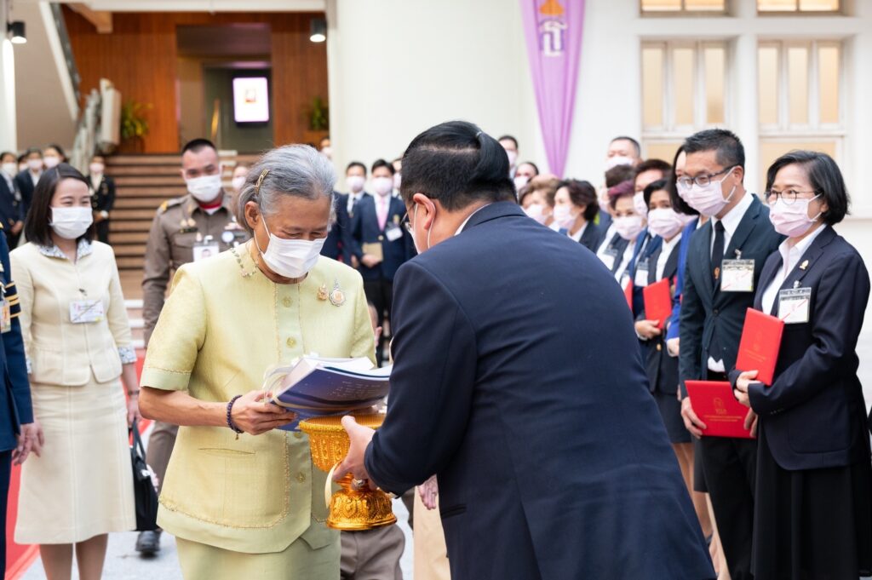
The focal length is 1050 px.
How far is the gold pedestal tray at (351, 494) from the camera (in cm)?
222.9
